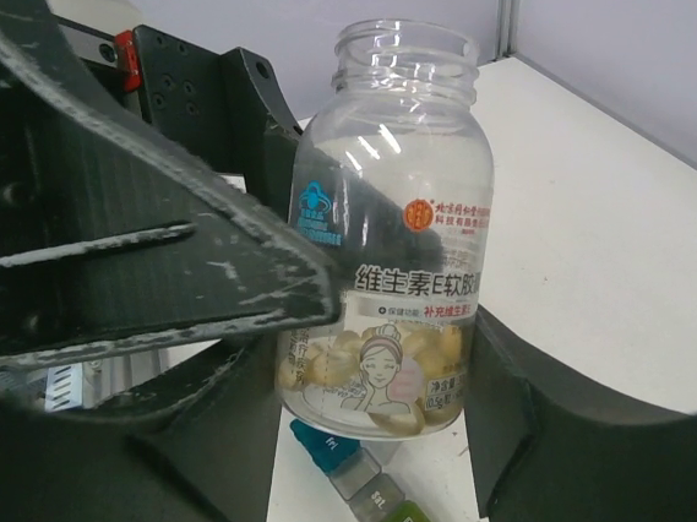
> So how long's the uncapped bottle (inches)? Number only.
3.6
> Compare the depth of the uncapped bottle and the containers. Which is farther?
containers
> What's the uncapped bottle's width (inches)? Number only.
1.8
